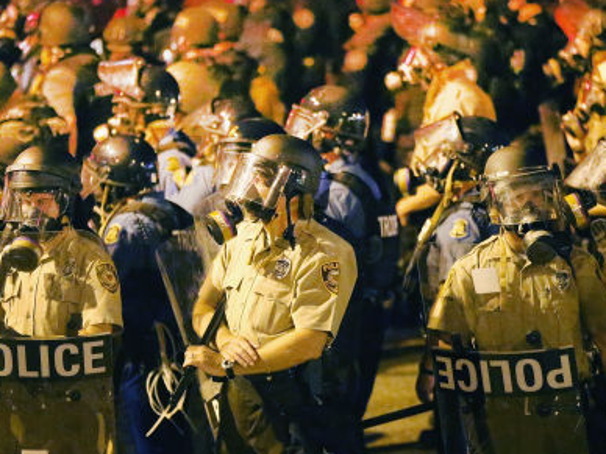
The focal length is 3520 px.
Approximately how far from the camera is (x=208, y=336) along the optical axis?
12.8 m

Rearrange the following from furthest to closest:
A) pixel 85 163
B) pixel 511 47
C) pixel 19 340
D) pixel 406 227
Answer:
pixel 511 47 → pixel 406 227 → pixel 85 163 → pixel 19 340

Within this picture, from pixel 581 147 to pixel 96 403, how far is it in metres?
9.53

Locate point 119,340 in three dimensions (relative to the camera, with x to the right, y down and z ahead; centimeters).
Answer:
(-71, 44, 1370)

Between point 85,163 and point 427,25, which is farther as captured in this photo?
point 427,25

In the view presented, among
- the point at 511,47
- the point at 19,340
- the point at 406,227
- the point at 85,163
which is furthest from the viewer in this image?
the point at 511,47

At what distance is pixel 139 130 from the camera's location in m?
19.4

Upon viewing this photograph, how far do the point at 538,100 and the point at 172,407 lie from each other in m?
11.9

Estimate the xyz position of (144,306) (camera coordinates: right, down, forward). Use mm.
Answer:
(-670, 337, 14899)

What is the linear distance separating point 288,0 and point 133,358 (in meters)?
15.1

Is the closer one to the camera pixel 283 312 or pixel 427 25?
pixel 283 312

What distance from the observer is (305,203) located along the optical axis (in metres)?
13.0

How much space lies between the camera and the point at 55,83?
2303 centimetres

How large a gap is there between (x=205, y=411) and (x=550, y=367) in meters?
2.25

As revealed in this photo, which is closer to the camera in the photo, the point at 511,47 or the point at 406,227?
the point at 406,227

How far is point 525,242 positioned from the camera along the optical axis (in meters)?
12.4

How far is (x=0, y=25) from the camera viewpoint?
29.0m

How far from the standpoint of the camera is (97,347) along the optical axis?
12352 mm

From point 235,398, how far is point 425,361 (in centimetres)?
95

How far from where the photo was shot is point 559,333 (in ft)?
40.6

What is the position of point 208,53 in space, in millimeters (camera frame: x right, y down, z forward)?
(-631, -1157, 23516)

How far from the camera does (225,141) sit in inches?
651

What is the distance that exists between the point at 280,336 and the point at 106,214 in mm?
3510
